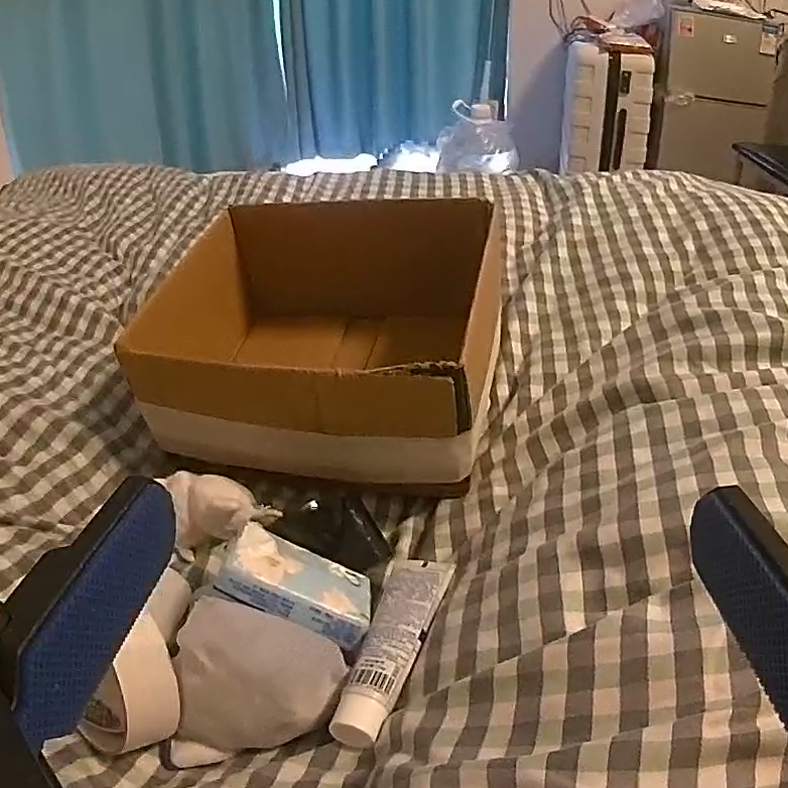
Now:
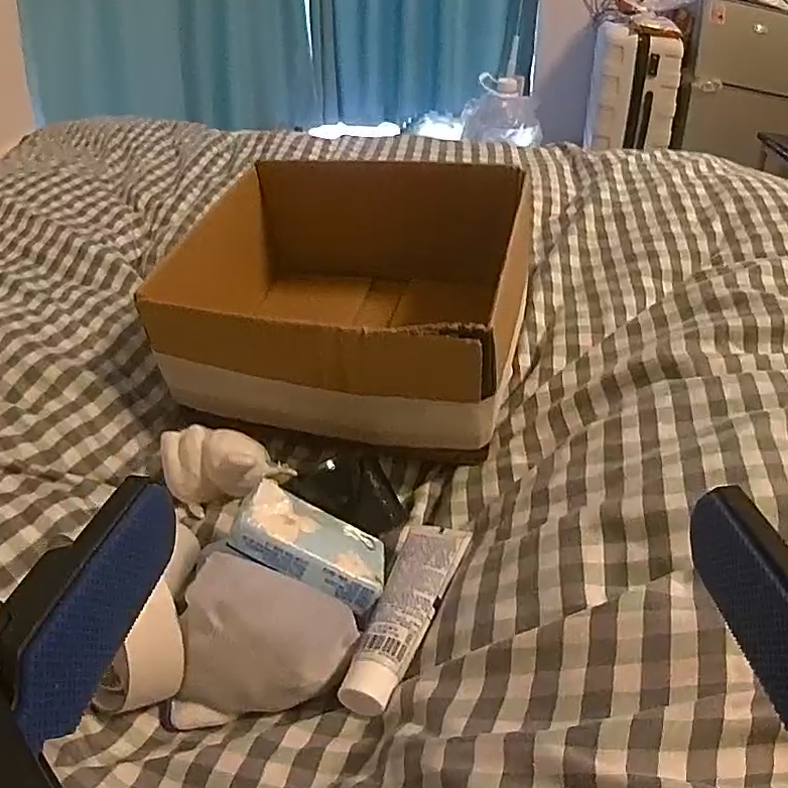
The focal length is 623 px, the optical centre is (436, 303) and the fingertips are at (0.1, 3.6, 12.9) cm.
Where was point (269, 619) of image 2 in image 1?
[259, 658]
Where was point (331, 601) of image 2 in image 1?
[318, 638]
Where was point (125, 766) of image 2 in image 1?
out of view
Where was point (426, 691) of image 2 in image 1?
[414, 722]
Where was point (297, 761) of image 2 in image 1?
out of view
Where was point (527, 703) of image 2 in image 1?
[510, 730]
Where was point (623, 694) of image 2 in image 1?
[602, 718]
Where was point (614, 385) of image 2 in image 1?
[590, 412]
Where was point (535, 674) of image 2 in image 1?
[517, 702]
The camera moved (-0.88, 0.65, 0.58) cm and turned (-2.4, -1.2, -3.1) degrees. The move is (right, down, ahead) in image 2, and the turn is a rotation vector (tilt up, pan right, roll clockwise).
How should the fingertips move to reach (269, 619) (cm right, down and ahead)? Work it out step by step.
Same point in image 1: (259, 658)
Lens distortion: too large to triangulate
Depth by eye: about 22.1 cm
Right of the camera: about -6.7 cm
Down from the camera: about 12.7 cm
Offset = (right, down, depth) - fingertips = (-6.7, 12.7, 22.1) - (0.1, 3.6, 12.9) = (-6.8, 9.1, 9.2) cm
Is that point where the fingertips would close? no
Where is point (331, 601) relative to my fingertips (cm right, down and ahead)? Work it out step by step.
Same point in image 1: (318, 638)
Lens distortion: too large to triangulate
Depth by eye: about 24.1 cm
Right of the camera: about -4.5 cm
Down from the camera: about 12.7 cm
Offset = (right, down, depth) - fingertips = (-4.5, 12.7, 24.1) - (0.1, 3.6, 12.9) = (-4.6, 9.1, 11.2) cm
Is that point where the fingertips would close? no
